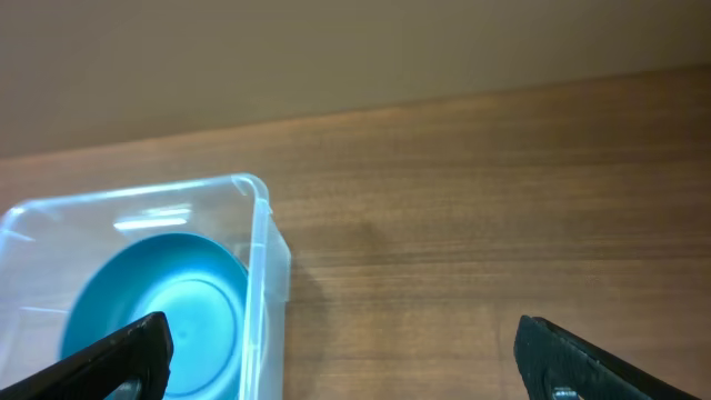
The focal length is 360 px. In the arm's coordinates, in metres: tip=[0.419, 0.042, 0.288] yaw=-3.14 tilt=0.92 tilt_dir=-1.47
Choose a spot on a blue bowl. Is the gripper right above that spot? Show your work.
Blue bowl: at (173, 273)
Spot straight below the gripper: (391, 374)
Offset right in the picture ≈ -0.235 m
Offset up in the picture ≈ 0.097 m
Picture right, in the arm's axes = (cos(yaw), sin(yaw)) = (cos(-3.14), sin(-3.14)) = (-1.000, -0.002)
Picture up, in the arm's axes = (-sin(yaw), cos(yaw)) = (0.002, -1.000)
Move = offset right · picture right + offset up · picture up = -0.235 · (-1.000, -0.002) + 0.097 · (0.002, -1.000) = (0.235, -0.097) m
Target = tip + move = (0.419, 0.042) + (0.235, -0.097) = (0.654, -0.055) m
Length of the move = √(0.235² + (-0.097)²) = 0.254 m
Lined up (within 0.02 m)? 0.254 ≥ 0.02, so no
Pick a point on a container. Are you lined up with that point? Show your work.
Container: at (64, 233)
Spot straight below the gripper: (391, 374)
Offset right in the picture ≈ -0.343 m
Offset up in the picture ≈ 0.131 m
Picture right, in the arm's axes = (cos(yaw), sin(yaw)) = (cos(-3.14), sin(-3.14)) = (-1.000, -0.002)
Picture up, in the arm's axes = (-sin(yaw), cos(yaw)) = (0.002, -1.000)
Move = offset right · picture right + offset up · picture up = -0.343 · (-1.000, -0.002) + 0.131 · (0.002, -1.000) = (0.343, -0.130) m
Target = tip + move = (0.419, 0.042) + (0.343, -0.130) = (0.762, -0.088) m
Length of the move = √(0.343² + (-0.130)²) = 0.367 m
Lined up (within 0.02 m)? 0.367 ≥ 0.02, so no
